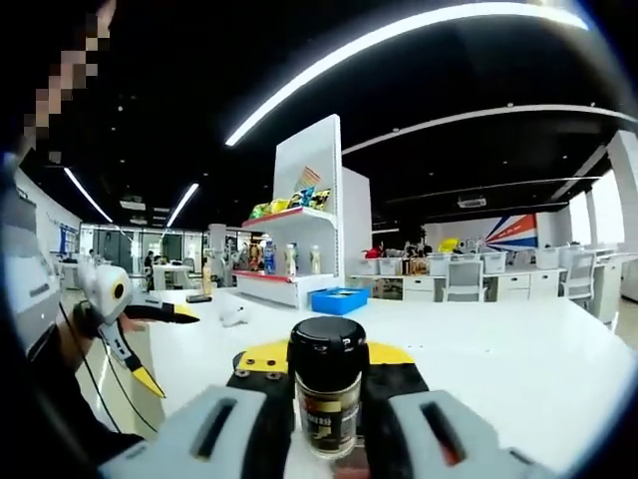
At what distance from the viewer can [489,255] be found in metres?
1.776

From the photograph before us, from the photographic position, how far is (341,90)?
2008 mm

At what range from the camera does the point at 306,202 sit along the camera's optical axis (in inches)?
47.91

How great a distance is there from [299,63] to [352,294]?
215.7 cm

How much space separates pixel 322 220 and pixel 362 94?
72.81 inches

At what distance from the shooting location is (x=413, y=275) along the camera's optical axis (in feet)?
7.841

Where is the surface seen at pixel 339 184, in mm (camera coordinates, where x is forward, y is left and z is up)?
(1389, -66, 380)

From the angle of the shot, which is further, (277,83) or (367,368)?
(277,83)

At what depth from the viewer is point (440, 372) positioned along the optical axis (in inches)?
13.94

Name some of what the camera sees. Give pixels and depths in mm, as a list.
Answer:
- blue bin (339,299): 936 mm
- small spice bottle (327,394): 84 mm
- white display shelf (304,215): 1165 mm

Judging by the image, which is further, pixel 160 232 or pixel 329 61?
pixel 160 232

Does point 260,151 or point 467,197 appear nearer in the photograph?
point 260,151

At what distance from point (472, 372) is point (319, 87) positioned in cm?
267.1

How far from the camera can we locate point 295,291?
3.463 ft

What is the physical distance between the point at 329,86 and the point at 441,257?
2343mm

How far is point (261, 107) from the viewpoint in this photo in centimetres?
181.1

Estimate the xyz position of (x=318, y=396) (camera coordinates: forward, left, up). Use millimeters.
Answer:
(84, 6, -79)

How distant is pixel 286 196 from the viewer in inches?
65.92
